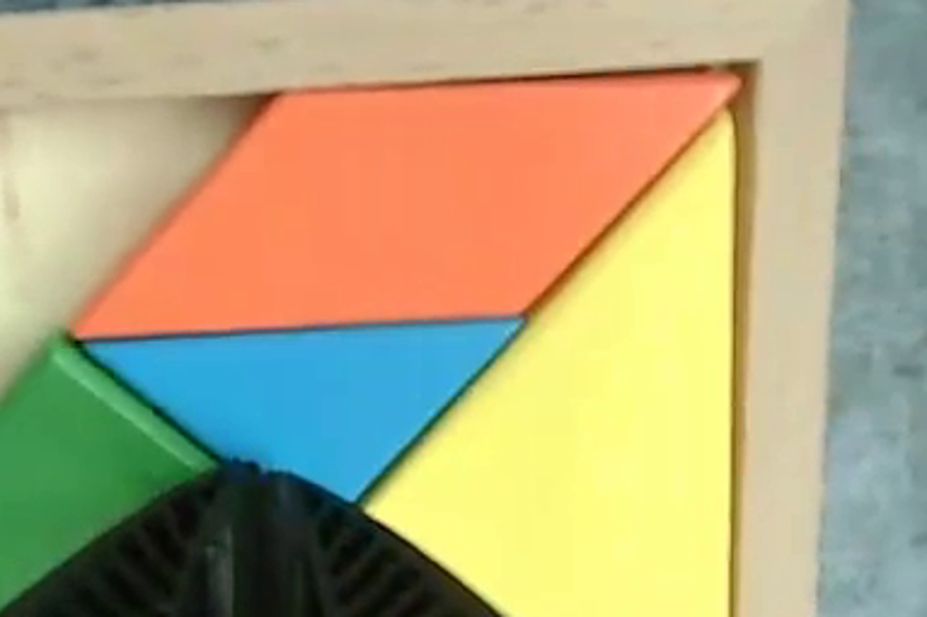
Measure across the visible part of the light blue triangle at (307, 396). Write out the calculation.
True size ≈ 1.8 cm
Opposite edges: (304, 327), (311, 480)
Size in pixels = √((311 - 304)² + (480 - 327)²) = 153 px
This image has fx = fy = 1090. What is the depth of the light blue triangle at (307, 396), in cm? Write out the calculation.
Depth = focal length × true size / size in pixels = 1090 × 1.8 / 153 = 12.8 cm
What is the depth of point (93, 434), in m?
0.119
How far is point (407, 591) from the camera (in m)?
0.104
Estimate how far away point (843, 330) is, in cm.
13.4
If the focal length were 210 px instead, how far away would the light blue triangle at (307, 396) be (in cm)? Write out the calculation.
Depth = focal length × true size / size in pixels = 210 × 1.8 / 153 = 2.5 cm
